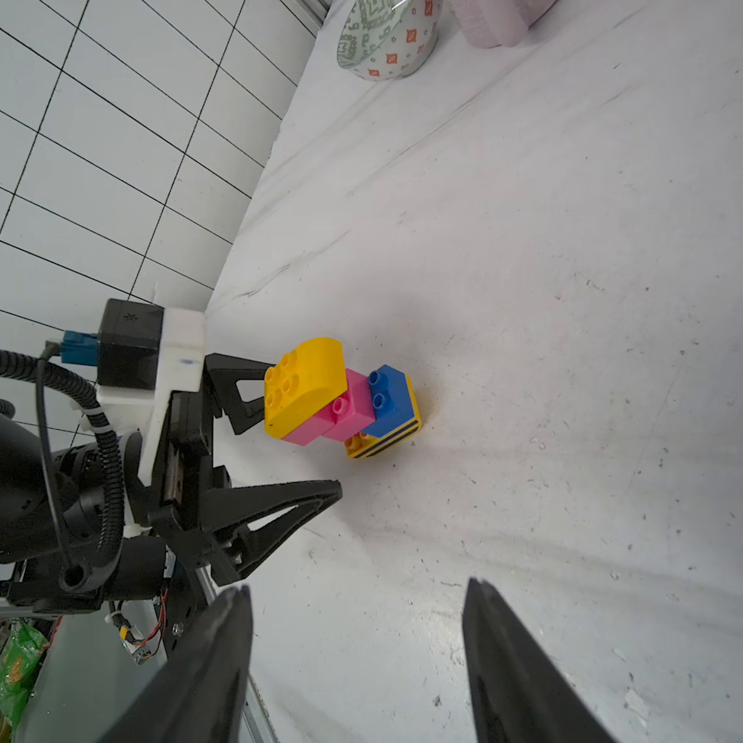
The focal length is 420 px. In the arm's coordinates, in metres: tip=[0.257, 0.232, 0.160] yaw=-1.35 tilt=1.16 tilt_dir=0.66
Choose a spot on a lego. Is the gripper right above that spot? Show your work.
Lego: at (306, 380)
Spot straight below the gripper: (581, 618)
Gap right in the picture ≈ -0.088 m
Gap up in the picture ≈ 0.107 m
Picture right, in the arm's axes = (cos(yaw), sin(yaw)) = (cos(-1.35), sin(-1.35)) = (0.219, -0.976)
Picture up, in the arm's axes = (-sin(yaw), cos(yaw)) = (0.976, 0.219)
Move = gap right × picture right + gap up × picture up = -0.088 × (0.219, -0.976) + 0.107 × (0.976, 0.219) = (0.085, 0.109) m
Goal = tip + move = (0.257, 0.232) + (0.085, 0.109) = (0.342, 0.341) m
Length of the move = √(0.085² + 0.109²) = 0.138 m
Lined up (within 0.02 m)? 0.138 ≥ 0.02, so no
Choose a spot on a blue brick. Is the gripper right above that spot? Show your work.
Blue brick: at (389, 382)
Spot straight below the gripper: (581, 618)
Gap right in the picture ≈ -0.074 m
Gap up in the picture ≈ 0.122 m
Picture right, in the arm's axes = (cos(yaw), sin(yaw)) = (cos(-1.35), sin(-1.35)) = (0.219, -0.976)
Picture up, in the arm's axes = (-sin(yaw), cos(yaw)) = (0.976, 0.219)
Move = gap right × picture right + gap up × picture up = -0.074 × (0.219, -0.976) + 0.122 × (0.976, 0.219) = (0.103, 0.099) m
Goal = tip + move = (0.257, 0.232) + (0.103, 0.099) = (0.360, 0.331) m
Length of the move = √(0.103² + 0.099²) = 0.143 m
Lined up (within 0.02 m)? 0.143 ≥ 0.02, so no
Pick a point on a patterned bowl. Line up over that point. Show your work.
Patterned bowl: at (389, 52)
Spot straight below the gripper: (581, 618)
Gap right in the picture ≈ -0.040 m
Gap up in the picture ≈ 0.408 m
Picture right, in the arm's axes = (cos(yaw), sin(yaw)) = (cos(-1.35), sin(-1.35)) = (0.219, -0.976)
Picture up, in the arm's axes = (-sin(yaw), cos(yaw)) = (0.976, 0.219)
Move = gap right × picture right + gap up × picture up = -0.040 × (0.219, -0.976) + 0.408 × (0.976, 0.219) = (0.389, 0.128) m
Goal = tip + move = (0.257, 0.232) + (0.389, 0.128) = (0.646, 0.360) m
Length of the move = √(0.389² + 0.128²) = 0.410 m
Lined up before the move (within 0.02 m)? 0.410 ≥ 0.02, so no
